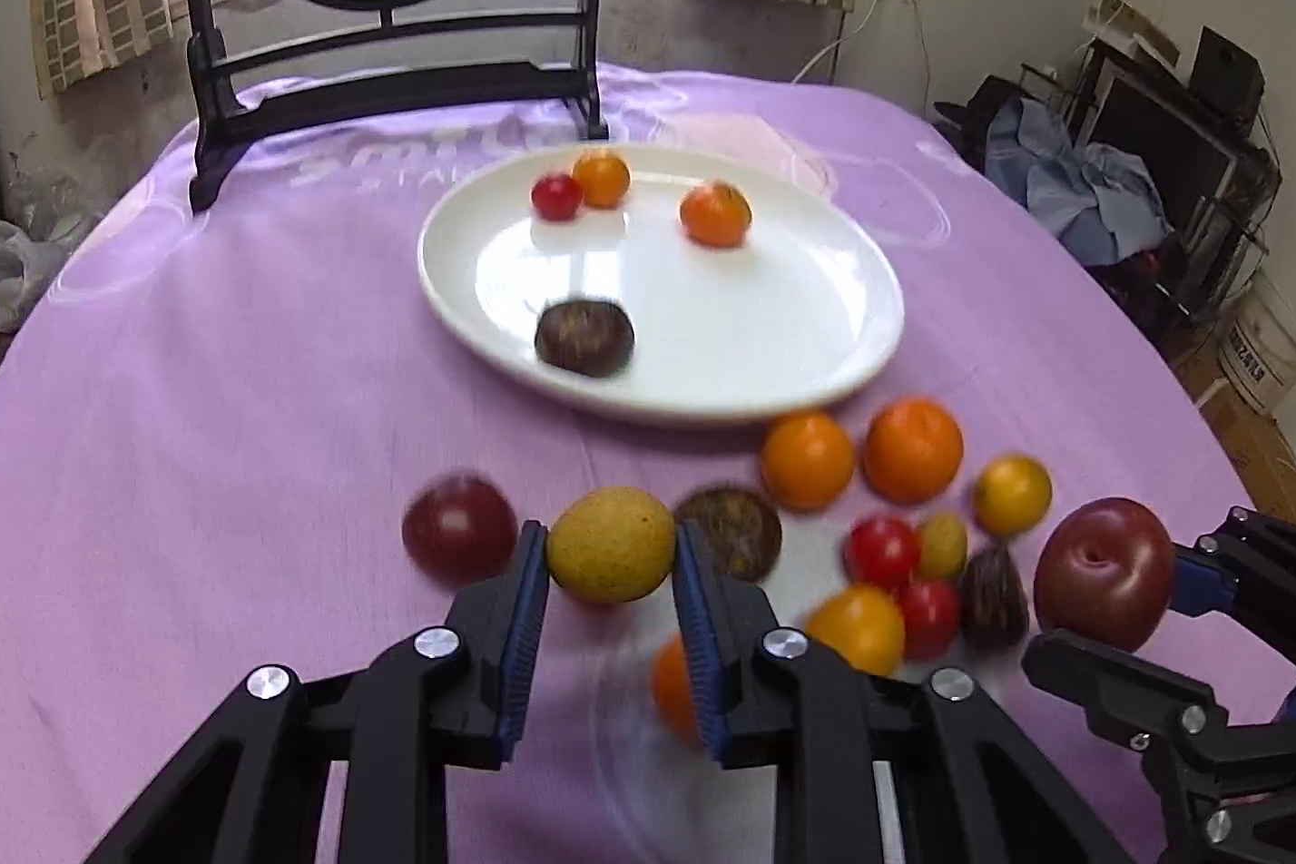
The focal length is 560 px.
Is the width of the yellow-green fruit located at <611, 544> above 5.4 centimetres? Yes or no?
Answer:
no
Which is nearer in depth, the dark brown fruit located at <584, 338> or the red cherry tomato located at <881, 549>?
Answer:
the red cherry tomato
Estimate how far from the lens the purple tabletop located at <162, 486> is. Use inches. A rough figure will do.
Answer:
roughly 7 inches
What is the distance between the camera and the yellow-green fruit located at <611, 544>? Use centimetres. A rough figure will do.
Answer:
roughly 11 centimetres
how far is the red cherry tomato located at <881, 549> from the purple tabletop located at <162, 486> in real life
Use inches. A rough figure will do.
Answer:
roughly 12 inches
